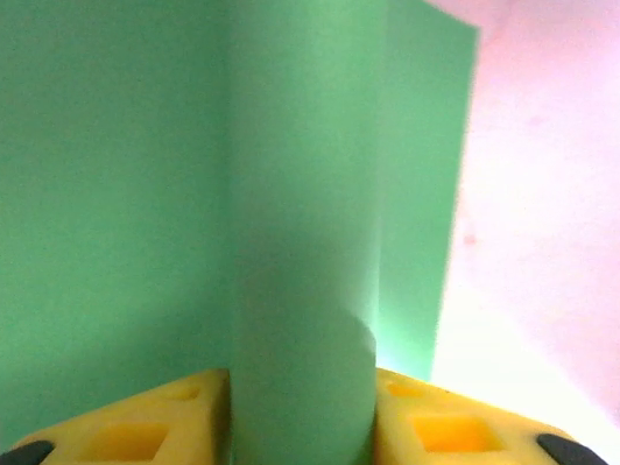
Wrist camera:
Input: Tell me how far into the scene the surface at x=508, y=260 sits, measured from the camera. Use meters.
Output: 0.157 meters
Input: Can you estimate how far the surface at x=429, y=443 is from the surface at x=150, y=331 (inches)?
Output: 2.5 inches
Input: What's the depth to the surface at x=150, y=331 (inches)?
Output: 4.0 inches
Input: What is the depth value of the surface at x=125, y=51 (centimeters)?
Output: 9.1 centimeters
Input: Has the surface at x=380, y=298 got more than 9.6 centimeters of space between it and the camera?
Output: yes
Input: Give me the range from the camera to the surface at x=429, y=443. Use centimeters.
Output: 7.3 centimeters
